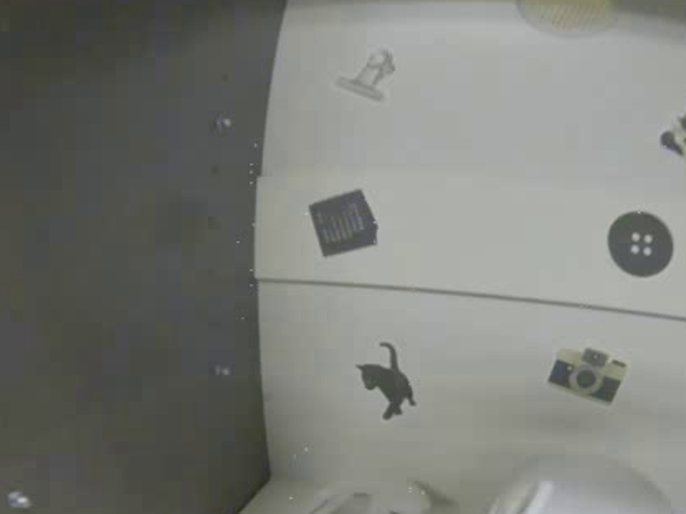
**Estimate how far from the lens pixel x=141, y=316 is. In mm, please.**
243 mm

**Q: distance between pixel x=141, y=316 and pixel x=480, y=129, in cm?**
21.3 cm

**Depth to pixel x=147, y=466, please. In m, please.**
0.237 m

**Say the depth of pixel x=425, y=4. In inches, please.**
12.4 in

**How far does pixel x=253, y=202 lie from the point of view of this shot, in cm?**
34.1 cm

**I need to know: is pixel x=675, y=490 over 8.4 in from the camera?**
Yes

